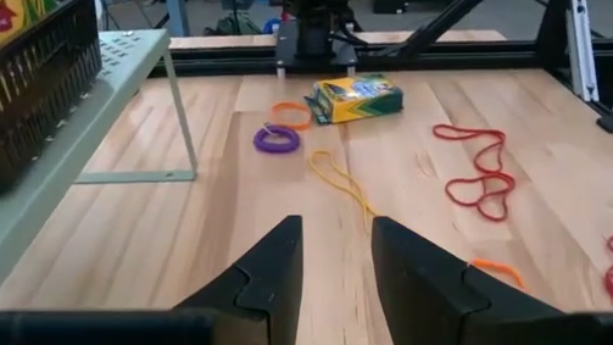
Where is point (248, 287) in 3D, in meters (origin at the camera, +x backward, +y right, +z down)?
(-0.067, -0.010, 0.019)

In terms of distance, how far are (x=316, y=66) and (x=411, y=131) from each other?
19.4 cm

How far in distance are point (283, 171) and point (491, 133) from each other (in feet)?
0.83

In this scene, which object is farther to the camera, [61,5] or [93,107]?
[93,107]

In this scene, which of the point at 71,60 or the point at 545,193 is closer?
the point at 71,60

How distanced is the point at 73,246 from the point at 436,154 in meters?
0.37

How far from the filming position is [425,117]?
50.3 centimetres

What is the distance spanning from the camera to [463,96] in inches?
21.49

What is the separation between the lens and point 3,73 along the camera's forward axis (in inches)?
5.84

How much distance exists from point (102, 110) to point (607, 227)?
410 millimetres

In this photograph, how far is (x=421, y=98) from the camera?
54.5 cm

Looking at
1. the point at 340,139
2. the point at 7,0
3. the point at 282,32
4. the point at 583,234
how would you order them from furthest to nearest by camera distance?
the point at 282,32, the point at 340,139, the point at 583,234, the point at 7,0

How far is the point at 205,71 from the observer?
616mm

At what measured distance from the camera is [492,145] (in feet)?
1.48

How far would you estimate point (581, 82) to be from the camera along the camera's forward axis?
0.54 metres

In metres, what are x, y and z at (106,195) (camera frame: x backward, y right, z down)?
(-0.395, -0.202, 0.023)

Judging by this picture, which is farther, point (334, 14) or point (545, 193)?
point (334, 14)

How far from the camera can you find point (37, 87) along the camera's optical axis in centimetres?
17.5

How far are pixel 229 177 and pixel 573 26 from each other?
1.707 feet

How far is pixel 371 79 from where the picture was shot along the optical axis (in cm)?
53.8

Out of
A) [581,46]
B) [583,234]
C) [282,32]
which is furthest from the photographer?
[282,32]

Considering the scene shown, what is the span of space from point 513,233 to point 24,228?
0.35m

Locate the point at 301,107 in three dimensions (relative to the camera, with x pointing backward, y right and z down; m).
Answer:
(-0.524, -0.007, -0.086)
